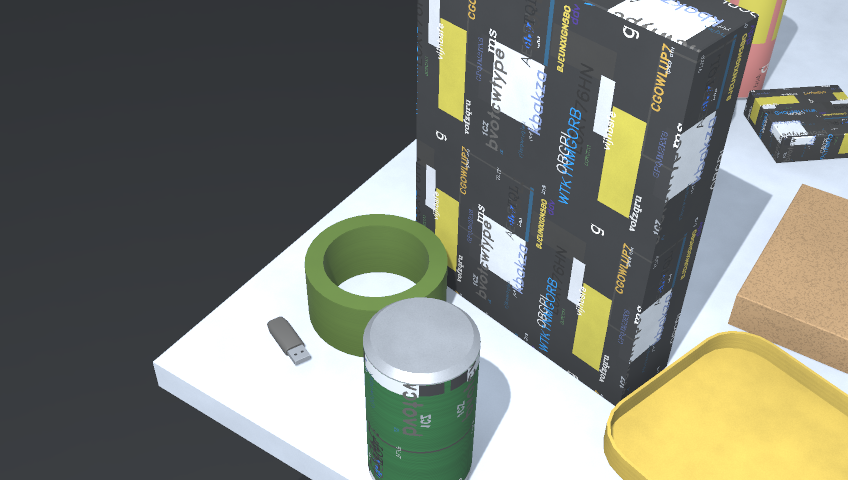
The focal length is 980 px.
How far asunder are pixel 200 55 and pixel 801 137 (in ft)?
5.494

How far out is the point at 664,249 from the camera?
57.8cm

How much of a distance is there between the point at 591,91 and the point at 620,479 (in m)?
0.248

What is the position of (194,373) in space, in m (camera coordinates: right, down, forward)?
(-0.160, 0.093, 0.683)

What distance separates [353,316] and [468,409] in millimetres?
139

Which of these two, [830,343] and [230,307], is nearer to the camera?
[830,343]

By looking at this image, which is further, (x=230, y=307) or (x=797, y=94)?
(x=797, y=94)

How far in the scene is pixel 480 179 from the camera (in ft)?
2.158

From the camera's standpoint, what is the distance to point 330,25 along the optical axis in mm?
2376

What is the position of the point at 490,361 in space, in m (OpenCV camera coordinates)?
(0.047, 0.086, 0.694)

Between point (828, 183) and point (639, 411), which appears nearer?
point (639, 411)

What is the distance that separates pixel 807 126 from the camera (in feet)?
2.856

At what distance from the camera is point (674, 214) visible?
562 millimetres

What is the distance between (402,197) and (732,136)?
0.317 meters

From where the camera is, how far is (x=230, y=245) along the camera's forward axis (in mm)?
1771

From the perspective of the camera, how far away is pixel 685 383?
67.7 cm

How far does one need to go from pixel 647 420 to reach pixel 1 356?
123.1cm

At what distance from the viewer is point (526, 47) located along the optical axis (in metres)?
0.568

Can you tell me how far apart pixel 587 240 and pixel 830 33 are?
59.9cm

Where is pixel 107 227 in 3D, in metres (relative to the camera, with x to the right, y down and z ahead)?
(-0.583, -0.023, 1.804)

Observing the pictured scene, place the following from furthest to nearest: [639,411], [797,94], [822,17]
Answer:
[822,17]
[797,94]
[639,411]

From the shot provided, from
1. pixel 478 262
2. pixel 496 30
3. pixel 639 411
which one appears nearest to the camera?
pixel 496 30

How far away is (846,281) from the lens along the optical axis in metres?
0.716
